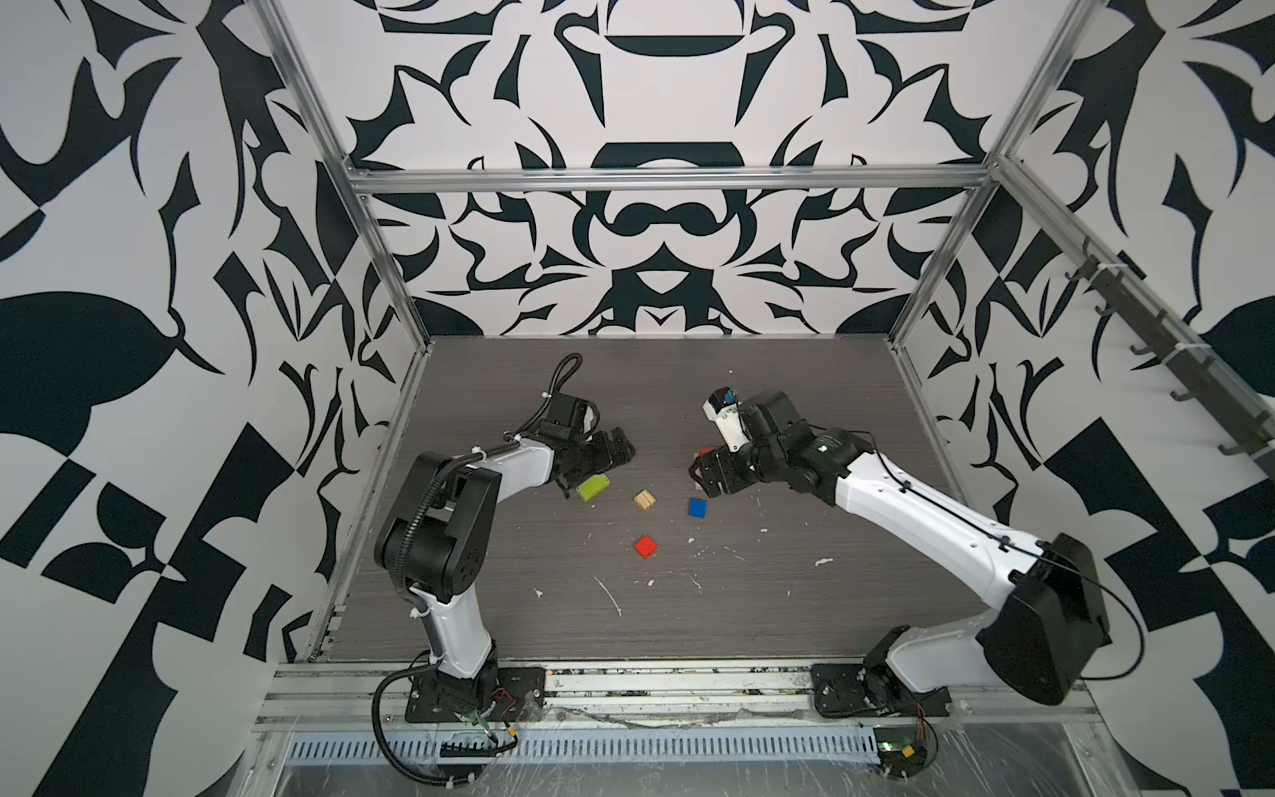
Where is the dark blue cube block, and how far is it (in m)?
(700, 508), 0.949 m
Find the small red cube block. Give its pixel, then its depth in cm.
(645, 546), 89.6 cm
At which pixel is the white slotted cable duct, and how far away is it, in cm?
(740, 743), 71.6 cm
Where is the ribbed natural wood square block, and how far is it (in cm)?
(644, 499), 94.9 cm
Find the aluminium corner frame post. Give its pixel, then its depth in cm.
(405, 296), 116.7 cm
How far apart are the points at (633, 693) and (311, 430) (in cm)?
69.3
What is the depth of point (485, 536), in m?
0.541
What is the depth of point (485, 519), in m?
0.528
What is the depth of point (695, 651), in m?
0.795
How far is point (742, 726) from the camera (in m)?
0.729
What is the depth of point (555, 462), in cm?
71.4
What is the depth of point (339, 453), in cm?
95.5
